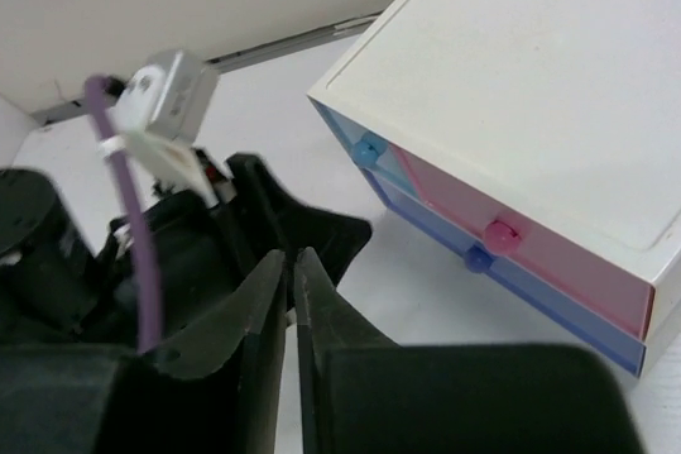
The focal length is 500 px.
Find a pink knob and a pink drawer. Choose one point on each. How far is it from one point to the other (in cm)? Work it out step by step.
Pink knob: pixel (502, 240), depth ~ 25.6 cm
Pink drawer: pixel (598, 285), depth ~ 23.0 cm
Offset across the image ~ 3.9 cm
Depth offset = 25.6 - 23.0 = 2.6 cm
Distance = sqrt(offset across the image**2 + depth offset**2) = sqrt(3.9**2 + 2.6**2) = 4.7 cm
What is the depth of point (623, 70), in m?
0.241
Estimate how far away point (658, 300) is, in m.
0.205
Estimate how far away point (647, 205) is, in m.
0.204
